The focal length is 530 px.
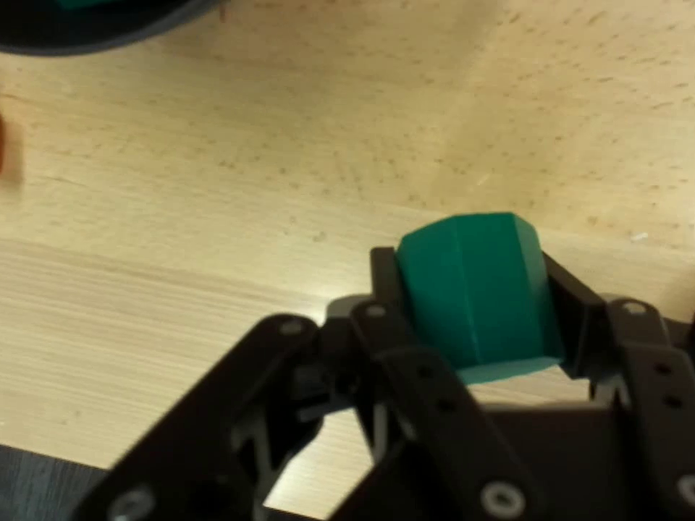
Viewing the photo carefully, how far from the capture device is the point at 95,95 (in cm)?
21.3

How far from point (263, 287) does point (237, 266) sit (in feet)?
0.046

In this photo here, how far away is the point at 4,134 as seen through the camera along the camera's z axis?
0.230 m

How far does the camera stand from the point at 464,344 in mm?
129

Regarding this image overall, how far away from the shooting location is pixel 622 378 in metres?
0.091

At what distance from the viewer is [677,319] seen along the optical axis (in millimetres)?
191

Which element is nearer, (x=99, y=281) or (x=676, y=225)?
(x=676, y=225)

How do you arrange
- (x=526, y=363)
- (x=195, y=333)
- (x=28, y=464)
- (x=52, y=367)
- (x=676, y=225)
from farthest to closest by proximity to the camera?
(x=28, y=464) > (x=52, y=367) > (x=195, y=333) > (x=676, y=225) > (x=526, y=363)

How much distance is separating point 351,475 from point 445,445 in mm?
197

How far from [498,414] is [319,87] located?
13.9 centimetres

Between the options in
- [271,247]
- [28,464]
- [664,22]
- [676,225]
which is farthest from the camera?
[28,464]

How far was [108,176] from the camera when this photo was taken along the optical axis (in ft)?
0.740

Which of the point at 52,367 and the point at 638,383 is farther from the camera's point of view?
the point at 52,367

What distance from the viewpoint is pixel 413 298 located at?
0.455ft

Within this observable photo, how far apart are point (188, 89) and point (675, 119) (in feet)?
0.559

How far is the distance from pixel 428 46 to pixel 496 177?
51mm

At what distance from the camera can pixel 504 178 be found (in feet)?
0.614

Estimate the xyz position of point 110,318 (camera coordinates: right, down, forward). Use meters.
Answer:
(-0.109, 0.027, 0.254)

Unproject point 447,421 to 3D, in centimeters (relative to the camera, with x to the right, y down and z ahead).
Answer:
(1.5, 2.5, 8.0)

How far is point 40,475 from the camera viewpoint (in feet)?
5.495

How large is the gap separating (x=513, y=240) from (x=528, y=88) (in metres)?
0.066

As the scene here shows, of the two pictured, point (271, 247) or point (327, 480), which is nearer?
point (271, 247)

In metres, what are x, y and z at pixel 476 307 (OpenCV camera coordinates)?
(0.032, 0.012, 0.131)
